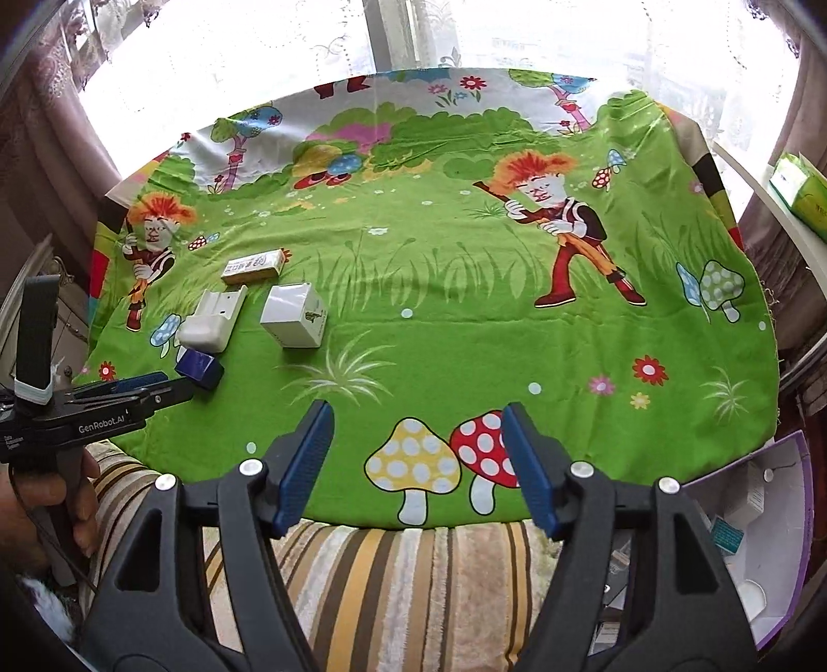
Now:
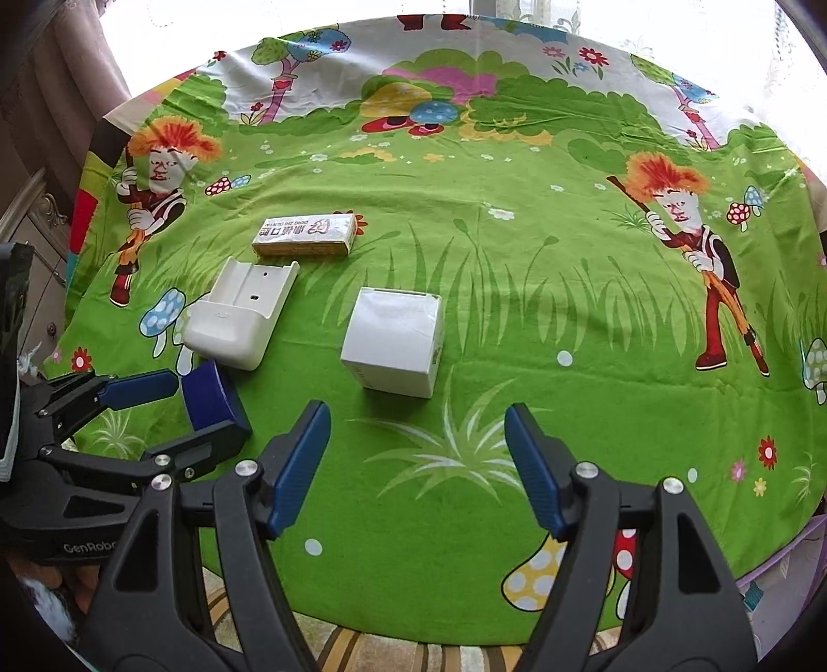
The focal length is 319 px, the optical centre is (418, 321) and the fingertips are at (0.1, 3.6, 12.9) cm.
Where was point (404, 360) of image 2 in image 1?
[288, 318]
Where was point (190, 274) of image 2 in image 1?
[183, 303]
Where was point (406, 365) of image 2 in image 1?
[289, 320]
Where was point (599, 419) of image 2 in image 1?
[432, 349]
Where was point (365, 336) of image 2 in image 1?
[269, 311]
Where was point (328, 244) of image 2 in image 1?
[265, 270]
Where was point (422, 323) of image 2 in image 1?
[298, 299]
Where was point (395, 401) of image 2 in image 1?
[299, 352]
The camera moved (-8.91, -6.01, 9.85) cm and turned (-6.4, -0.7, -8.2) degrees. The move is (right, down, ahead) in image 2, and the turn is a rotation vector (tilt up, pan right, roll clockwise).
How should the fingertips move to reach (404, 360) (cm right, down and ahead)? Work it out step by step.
Match in image 1: (288, 318)
Lens distortion: too large to triangulate
Estimated depth ≈ 13.5 cm
Right of the camera = (x - centre x) × depth / focal length = (404 - 418) × 13.5 / 319 = -0.6 cm
Down from the camera = (y - centre y) × depth / focal length = (360 - 321) × 13.5 / 319 = 1.7 cm
From the fingertips = (right, down, depth) - fingertips = (-0.6, 1.7, 13.5) - (0.1, 3.6, 12.9) = (-0.7, -1.9, 0.6) cm
Between the fingers? maybe
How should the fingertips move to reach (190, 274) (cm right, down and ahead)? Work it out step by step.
Match in image 1: (183, 303)
Lens distortion: too large to triangulate
Estimated depth ≈ 22.1 cm
Right of the camera ≈ -19.6 cm
Down from the camera ≈ -4.0 cm
From the fingertips = (right, down, depth) - fingertips = (-19.6, -4.0, 22.1) - (0.1, 3.6, 12.9) = (-19.7, -7.6, 9.2) cm
Between the fingers? no
